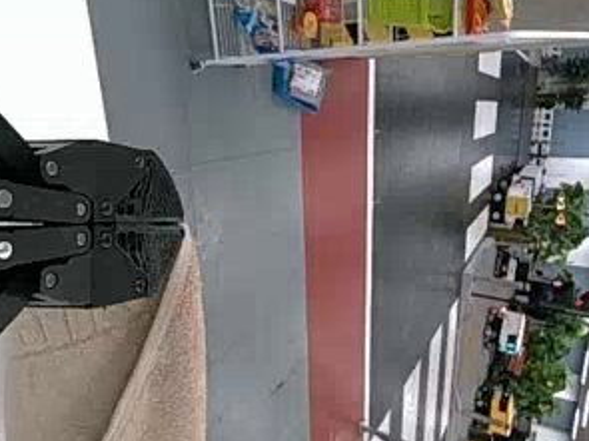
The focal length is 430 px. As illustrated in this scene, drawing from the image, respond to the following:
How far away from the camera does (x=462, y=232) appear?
607.3cm

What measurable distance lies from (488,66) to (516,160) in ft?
15.266

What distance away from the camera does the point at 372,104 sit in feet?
9.712

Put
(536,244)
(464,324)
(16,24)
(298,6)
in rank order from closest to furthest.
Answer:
(16,24), (298,6), (464,324), (536,244)

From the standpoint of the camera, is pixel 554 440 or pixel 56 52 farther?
pixel 554 440

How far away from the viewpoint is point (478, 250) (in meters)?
7.247

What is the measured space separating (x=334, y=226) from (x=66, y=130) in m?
2.292

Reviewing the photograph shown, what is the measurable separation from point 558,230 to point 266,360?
7823 mm

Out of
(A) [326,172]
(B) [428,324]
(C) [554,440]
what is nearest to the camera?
(A) [326,172]

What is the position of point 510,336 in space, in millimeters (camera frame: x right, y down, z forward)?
(4326, 2327, 8321)

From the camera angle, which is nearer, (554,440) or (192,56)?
(192,56)

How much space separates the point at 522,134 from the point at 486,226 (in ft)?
13.382

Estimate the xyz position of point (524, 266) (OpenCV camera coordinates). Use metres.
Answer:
(4.584, 0.918, 8.274)

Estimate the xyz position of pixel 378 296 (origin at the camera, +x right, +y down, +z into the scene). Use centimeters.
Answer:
(68.1, 61.4, 345.3)

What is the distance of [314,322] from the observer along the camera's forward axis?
8.449 feet

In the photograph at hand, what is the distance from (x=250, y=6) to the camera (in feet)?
4.997

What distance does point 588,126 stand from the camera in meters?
11.432

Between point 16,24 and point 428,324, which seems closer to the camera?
point 16,24

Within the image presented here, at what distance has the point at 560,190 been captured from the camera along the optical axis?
8970mm

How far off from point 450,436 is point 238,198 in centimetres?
666.6

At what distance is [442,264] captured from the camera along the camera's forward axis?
5.256m

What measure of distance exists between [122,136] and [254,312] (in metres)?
1.021

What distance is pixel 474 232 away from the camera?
22.740ft
